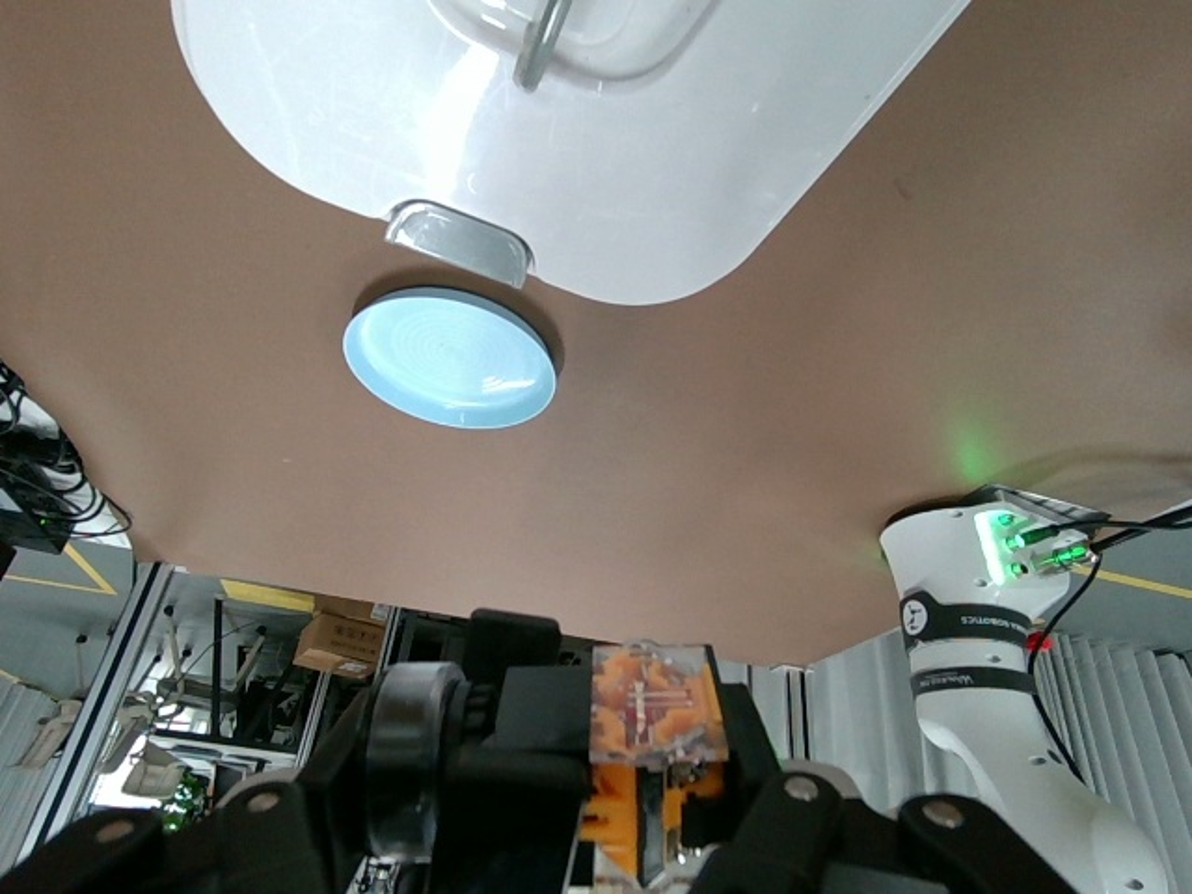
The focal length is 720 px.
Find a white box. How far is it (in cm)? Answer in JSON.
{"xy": [615, 149], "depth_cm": 27.7}
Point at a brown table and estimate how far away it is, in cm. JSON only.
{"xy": [930, 280], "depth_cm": 52.3}
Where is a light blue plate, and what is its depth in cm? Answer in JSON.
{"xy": [451, 358], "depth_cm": 64.2}
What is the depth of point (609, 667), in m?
0.138
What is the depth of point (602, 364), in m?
0.639
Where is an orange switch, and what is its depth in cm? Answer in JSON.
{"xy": [649, 747], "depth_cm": 11.9}
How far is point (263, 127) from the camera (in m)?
0.280
